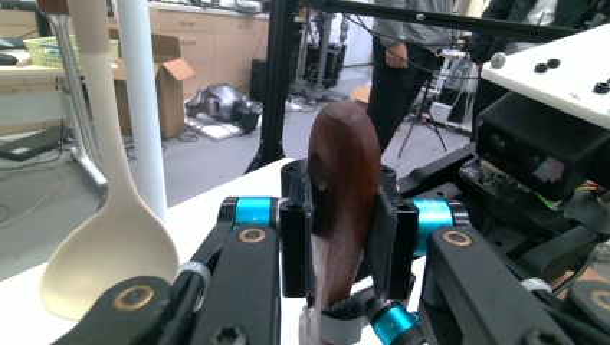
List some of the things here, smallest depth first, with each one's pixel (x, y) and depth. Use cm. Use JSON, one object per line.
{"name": "beige ladle", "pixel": [124, 240], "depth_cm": 22.1}
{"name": "green plastic basket", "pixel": [43, 51], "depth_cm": 113.8}
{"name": "wooden drawer cabinet", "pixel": [17, 88], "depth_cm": 158.3}
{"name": "cardboard box", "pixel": [170, 71], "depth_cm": 194.4}
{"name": "cardboard box", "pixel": [361, 94], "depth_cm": 280.4}
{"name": "wooden drawer cabinet", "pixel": [220, 48], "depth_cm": 288.3}

